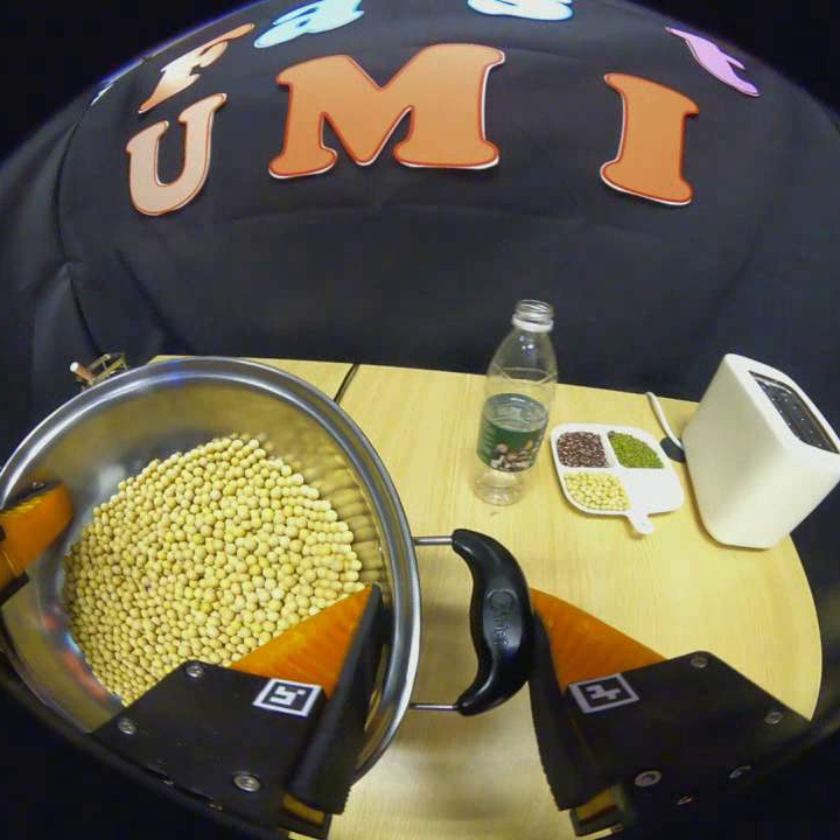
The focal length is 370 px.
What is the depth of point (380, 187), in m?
0.373
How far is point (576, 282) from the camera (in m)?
0.449
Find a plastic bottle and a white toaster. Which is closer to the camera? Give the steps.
Plastic bottle: pixel (523, 365), depth ~ 22.5 cm
White toaster: pixel (741, 464), depth ~ 25.5 cm
Compare the depths: 22.5 < 25.5
Closer: plastic bottle
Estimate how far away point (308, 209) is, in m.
0.397
